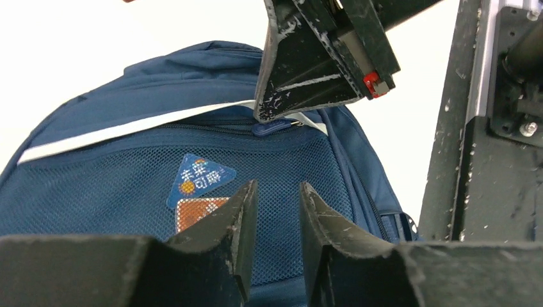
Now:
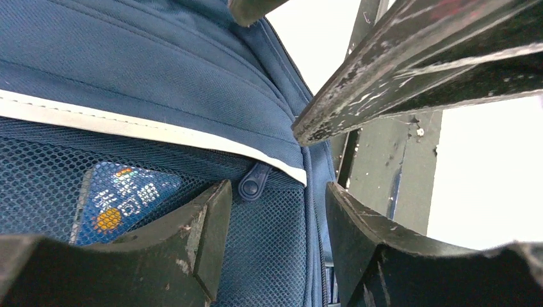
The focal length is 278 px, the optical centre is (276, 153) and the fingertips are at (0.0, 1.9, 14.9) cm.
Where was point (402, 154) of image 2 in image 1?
[533, 204]
